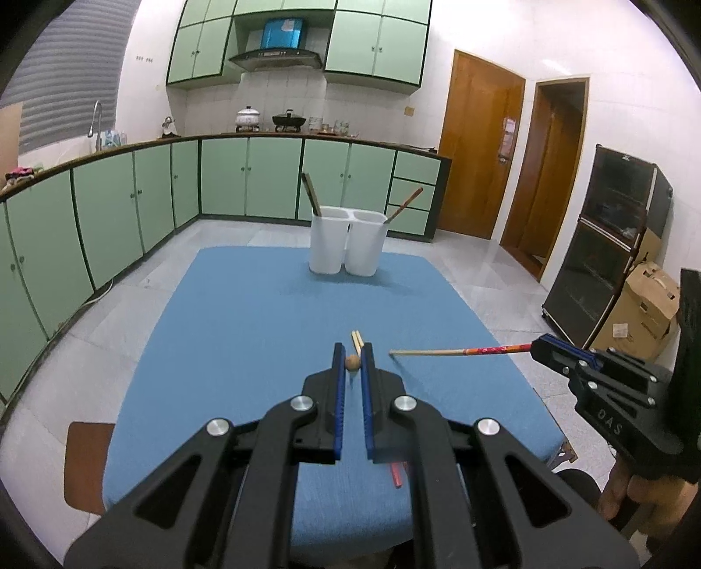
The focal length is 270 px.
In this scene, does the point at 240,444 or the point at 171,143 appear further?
the point at 171,143

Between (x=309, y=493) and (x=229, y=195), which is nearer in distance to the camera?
(x=309, y=493)

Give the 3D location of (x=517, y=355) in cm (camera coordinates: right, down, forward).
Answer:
(84.9, 35.5, 116.4)

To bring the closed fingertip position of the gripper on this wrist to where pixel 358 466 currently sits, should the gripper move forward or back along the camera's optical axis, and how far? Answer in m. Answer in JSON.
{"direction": "forward", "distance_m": 0.097}

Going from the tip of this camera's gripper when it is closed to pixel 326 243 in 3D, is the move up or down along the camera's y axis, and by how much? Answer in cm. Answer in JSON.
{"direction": "up", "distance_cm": 11.9}

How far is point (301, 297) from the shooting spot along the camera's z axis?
1.535 feet

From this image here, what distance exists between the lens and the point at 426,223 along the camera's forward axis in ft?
7.400

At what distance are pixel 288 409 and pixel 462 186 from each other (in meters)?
3.011

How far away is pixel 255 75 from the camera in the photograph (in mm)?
1944

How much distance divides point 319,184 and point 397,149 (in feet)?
2.293

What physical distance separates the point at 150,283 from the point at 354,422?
1.516 meters

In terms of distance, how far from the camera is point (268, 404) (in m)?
0.276

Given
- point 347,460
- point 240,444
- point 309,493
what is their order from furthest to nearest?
point 347,460, point 309,493, point 240,444

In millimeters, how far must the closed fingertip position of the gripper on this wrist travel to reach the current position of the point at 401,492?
190

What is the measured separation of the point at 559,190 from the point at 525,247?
2.850ft

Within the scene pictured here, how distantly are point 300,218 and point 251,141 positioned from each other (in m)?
0.810

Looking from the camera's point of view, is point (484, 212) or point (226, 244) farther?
point (484, 212)

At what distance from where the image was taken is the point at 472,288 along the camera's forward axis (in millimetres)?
1727

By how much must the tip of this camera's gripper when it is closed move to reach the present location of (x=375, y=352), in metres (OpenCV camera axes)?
(0.033, 0.060, 0.247)

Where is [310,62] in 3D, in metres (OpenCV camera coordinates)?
(-0.373, -1.982, 1.741)

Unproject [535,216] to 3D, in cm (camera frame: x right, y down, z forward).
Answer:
(214.8, -83.2, 255.6)

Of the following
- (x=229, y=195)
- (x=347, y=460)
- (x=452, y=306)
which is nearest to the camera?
(x=347, y=460)

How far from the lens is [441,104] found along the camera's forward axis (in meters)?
2.141

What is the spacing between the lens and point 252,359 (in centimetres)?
33.0

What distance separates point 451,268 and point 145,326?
199.8cm

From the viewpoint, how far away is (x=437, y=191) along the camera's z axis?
210.4cm

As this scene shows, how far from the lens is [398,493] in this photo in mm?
203
